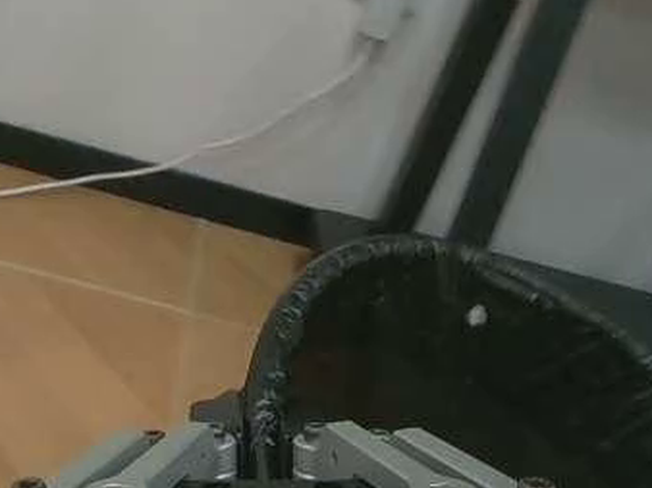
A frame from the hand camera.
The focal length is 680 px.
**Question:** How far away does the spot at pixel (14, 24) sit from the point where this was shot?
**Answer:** Approximately 67.3 centimetres.

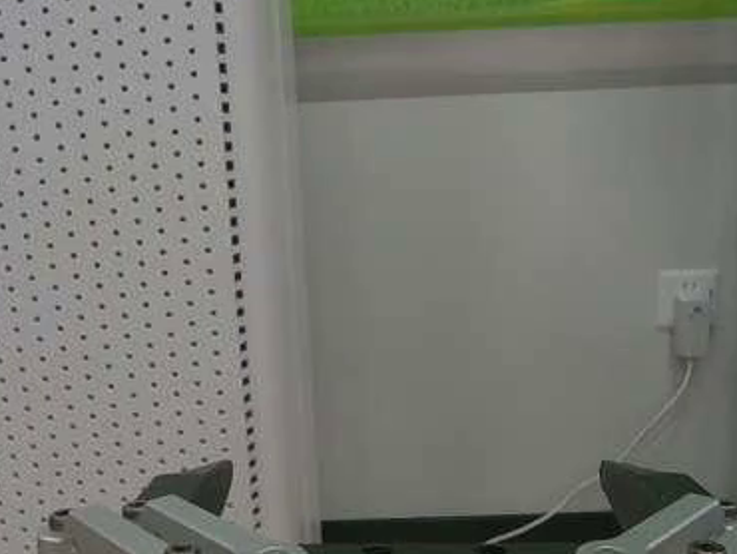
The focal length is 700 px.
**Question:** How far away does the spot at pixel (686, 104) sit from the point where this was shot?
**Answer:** Approximately 84.5 centimetres.

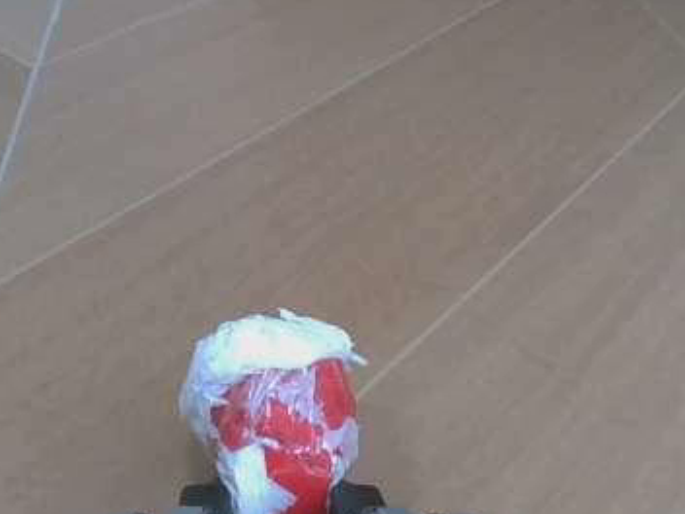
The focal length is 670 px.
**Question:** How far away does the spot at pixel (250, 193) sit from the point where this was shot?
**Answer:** Approximately 27.9 centimetres.

